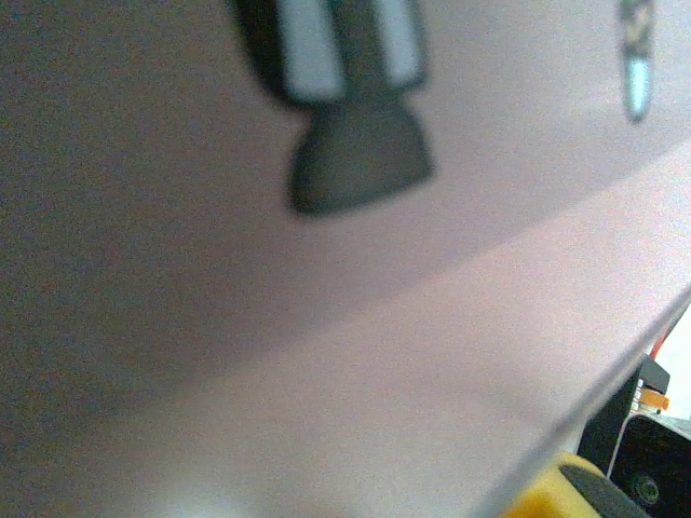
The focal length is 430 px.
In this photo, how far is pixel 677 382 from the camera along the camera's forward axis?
1.172 feet

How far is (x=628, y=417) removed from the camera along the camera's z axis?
241 millimetres

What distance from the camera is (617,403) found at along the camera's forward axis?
24.6 centimetres
